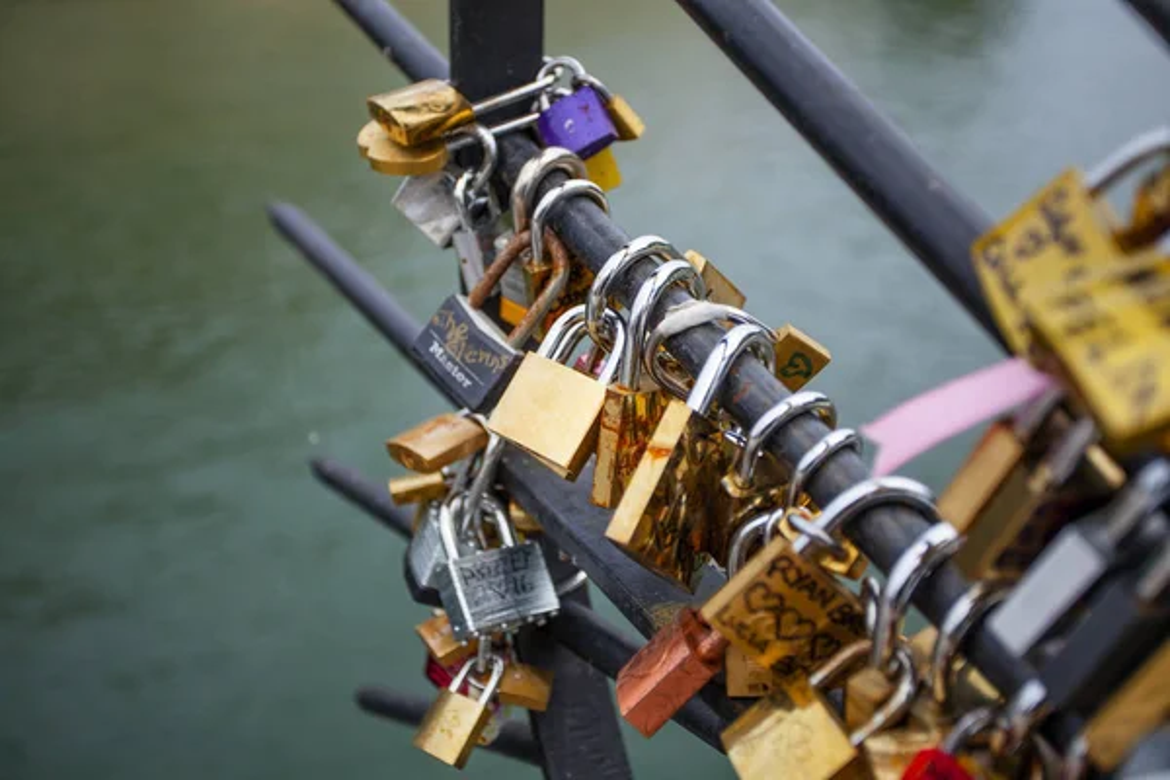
[request] the silver padlock located at (492, 580) how wide
[reply] 45 mm
[request] If I set the small gold padlock located at (459, 718) beside the padlock located at (683, 472), which one is bigger?
[reply] the padlock
[request] depth check: the padlock located at (683, 472) vs the small gold padlock located at (459, 718), which is farther
[reply] the small gold padlock
[request] How far away does the silver padlock located at (492, 580) sit from the point where this was shot?
[reply] 792 mm
[request] Estimate depth: the metal loop located at (907, 585).
[reply] 534 mm
[request] How much length does the metal loop located at (907, 585) have?
[reply] 44 mm
